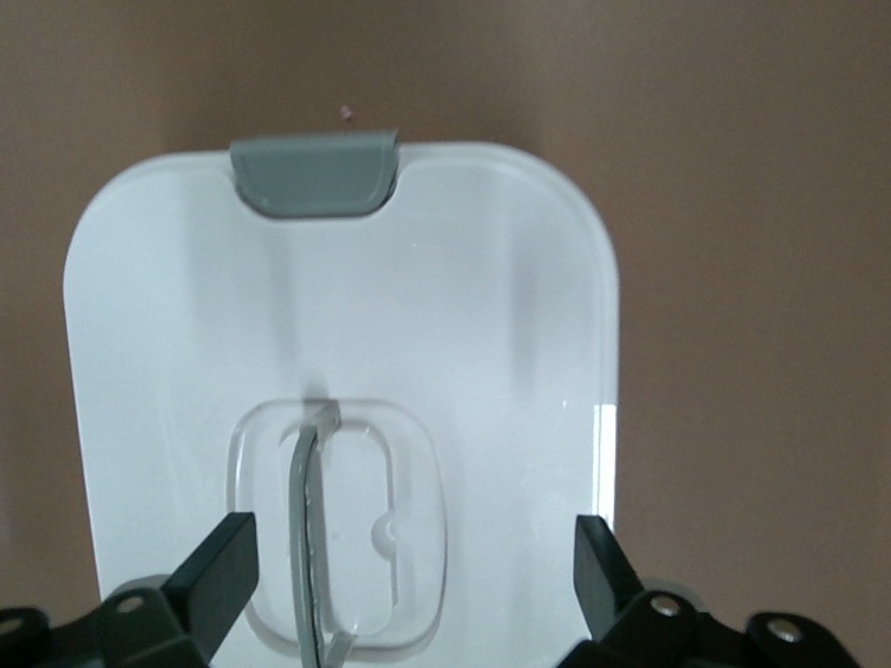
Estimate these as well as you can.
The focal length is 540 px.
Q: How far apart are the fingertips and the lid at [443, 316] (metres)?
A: 0.087 m
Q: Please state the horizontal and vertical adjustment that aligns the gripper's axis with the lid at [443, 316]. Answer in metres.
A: right: 0.008 m / up: 0.067 m
